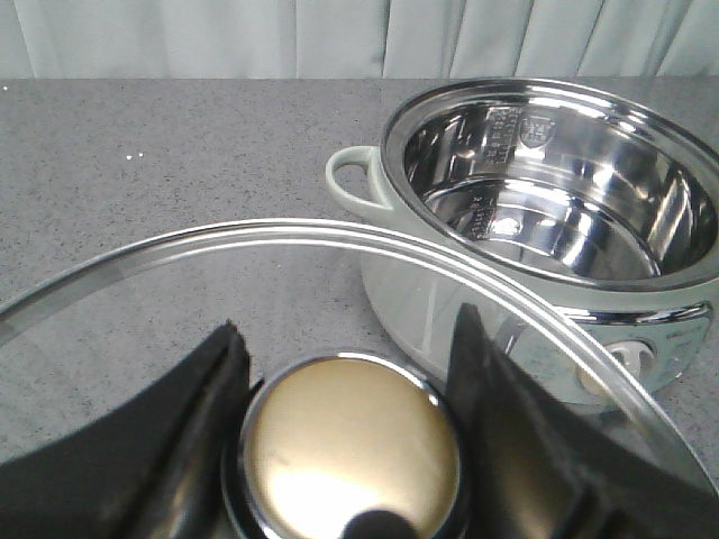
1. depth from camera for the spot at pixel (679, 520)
I'd estimate 6.1 cm.
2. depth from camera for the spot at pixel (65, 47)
I'd estimate 65.6 cm.
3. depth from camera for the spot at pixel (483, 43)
I'd estimate 73.9 cm.
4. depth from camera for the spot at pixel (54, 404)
I'd estimate 35.4 cm.
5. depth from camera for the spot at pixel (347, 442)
I'd estimate 9.6 cm.
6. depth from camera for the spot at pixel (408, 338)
I'd estimate 35.8 cm.
